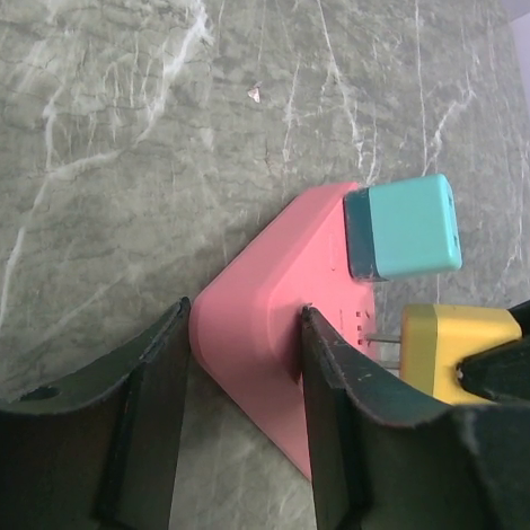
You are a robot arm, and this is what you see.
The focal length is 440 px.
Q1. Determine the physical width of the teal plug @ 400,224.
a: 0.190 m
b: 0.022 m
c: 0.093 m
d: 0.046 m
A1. d

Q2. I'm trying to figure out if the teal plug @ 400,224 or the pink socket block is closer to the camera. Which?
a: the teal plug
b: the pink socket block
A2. b

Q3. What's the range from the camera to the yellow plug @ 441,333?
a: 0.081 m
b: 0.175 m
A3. b

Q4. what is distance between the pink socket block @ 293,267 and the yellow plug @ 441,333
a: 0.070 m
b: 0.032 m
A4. a

